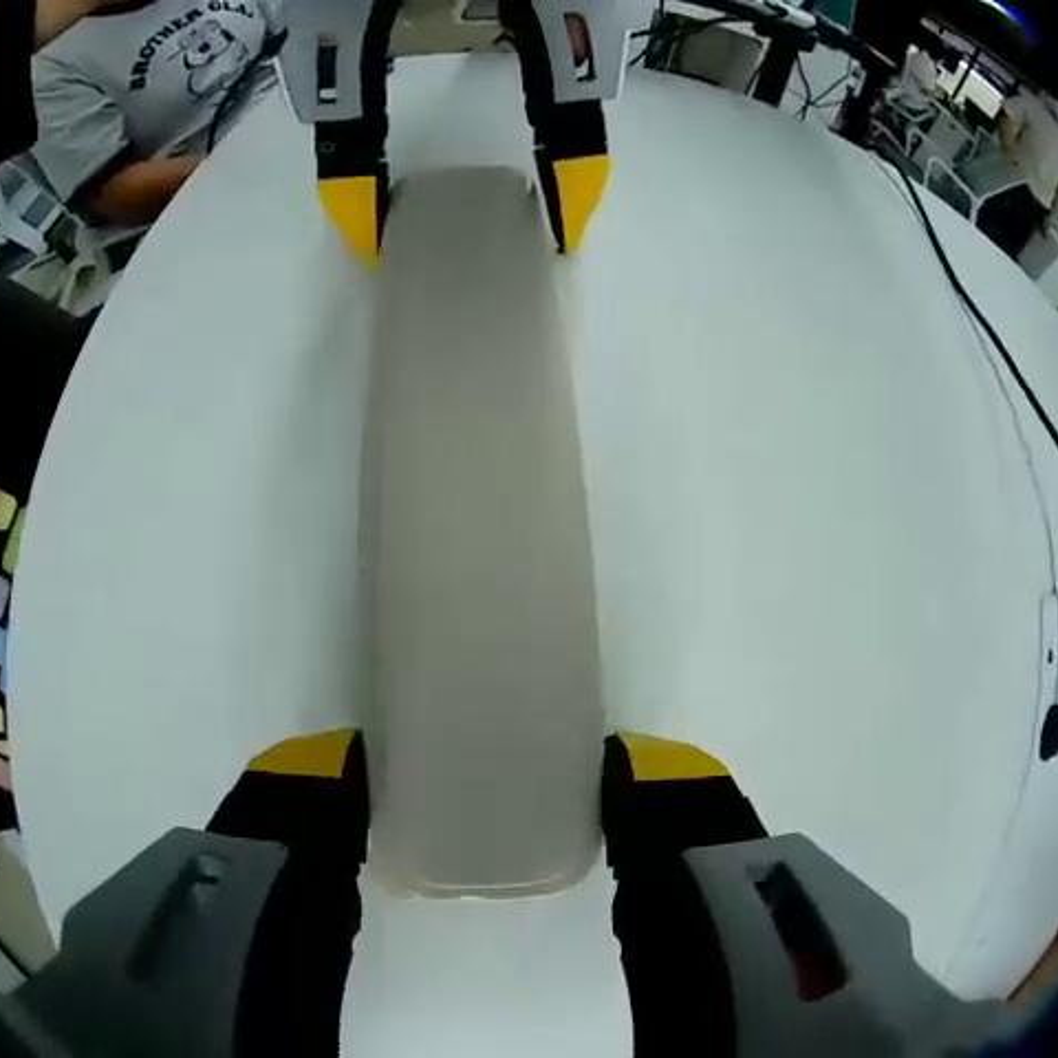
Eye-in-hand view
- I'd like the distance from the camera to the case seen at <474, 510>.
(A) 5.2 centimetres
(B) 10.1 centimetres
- (B) 10.1 centimetres
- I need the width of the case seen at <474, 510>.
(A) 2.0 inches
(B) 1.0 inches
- (A) 2.0 inches
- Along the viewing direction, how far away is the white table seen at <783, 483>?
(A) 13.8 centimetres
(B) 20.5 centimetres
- (A) 13.8 centimetres
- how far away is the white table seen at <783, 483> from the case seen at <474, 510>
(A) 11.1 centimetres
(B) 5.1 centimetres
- (A) 11.1 centimetres
